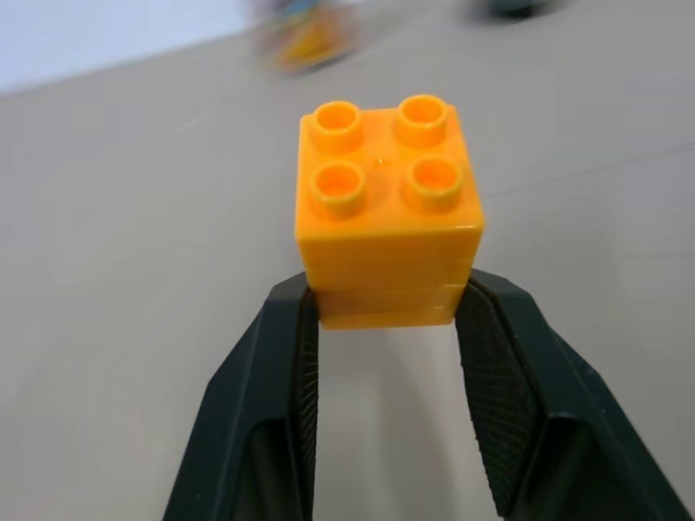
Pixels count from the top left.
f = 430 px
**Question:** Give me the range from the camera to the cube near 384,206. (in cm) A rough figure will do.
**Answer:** 7 cm

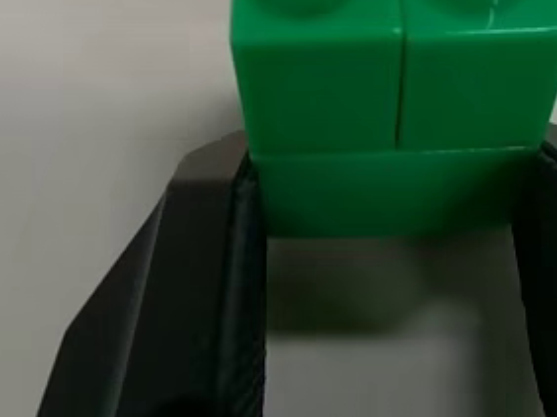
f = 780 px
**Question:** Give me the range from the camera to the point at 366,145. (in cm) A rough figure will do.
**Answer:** 9 cm

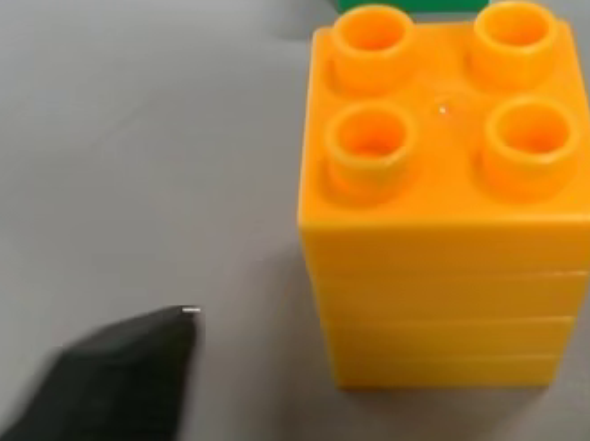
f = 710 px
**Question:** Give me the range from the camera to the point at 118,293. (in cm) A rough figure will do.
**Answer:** 11 cm

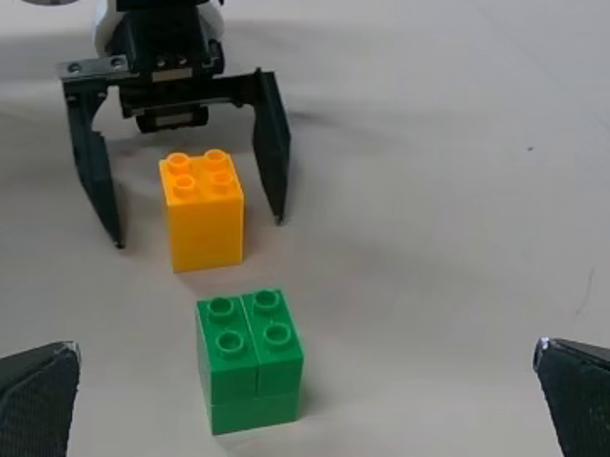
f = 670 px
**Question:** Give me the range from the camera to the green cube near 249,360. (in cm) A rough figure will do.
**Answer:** 21 cm

